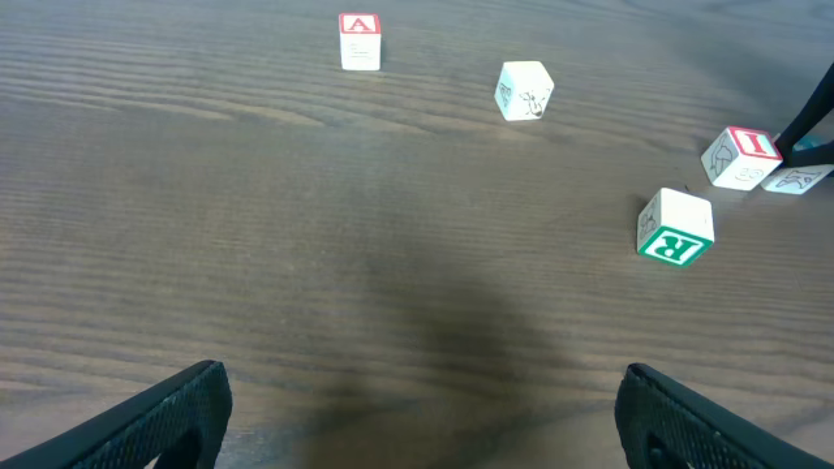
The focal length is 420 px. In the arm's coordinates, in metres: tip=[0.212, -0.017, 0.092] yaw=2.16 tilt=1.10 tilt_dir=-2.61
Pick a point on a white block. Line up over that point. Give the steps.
White block: pixel (739, 158)
Where the gripper would land: (391, 460)
Offset right in the image ≈ 0.221 m
Offset up in the image ≈ 0.179 m
Image right, in the arm's axes = (cos(yaw), sin(yaw)) = (cos(2.16), sin(2.16)) = (-0.556, 0.831)
Image up, in the arm's axes = (-sin(yaw), cos(yaw)) = (-0.831, -0.556)
Move = offset right × image right + offset up × image up = 0.221 × (-0.556, 0.831) + 0.179 × (-0.831, -0.556) = (-0.272, 0.084) m
New position = tip + move = (0.212, -0.017) + (-0.272, 0.084) = (-0.060, 0.067) m
Length of the move = √((-0.272)² + 0.084²) = 0.285 m
Already lined up (within 0.02 m)? 0.285 ≥ 0.02, so no
